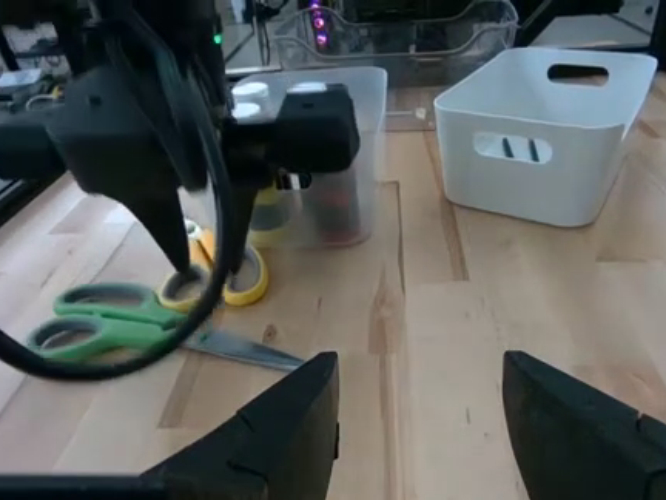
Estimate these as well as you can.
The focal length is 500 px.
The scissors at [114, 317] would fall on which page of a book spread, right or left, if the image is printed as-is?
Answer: left
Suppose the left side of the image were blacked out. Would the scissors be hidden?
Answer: yes
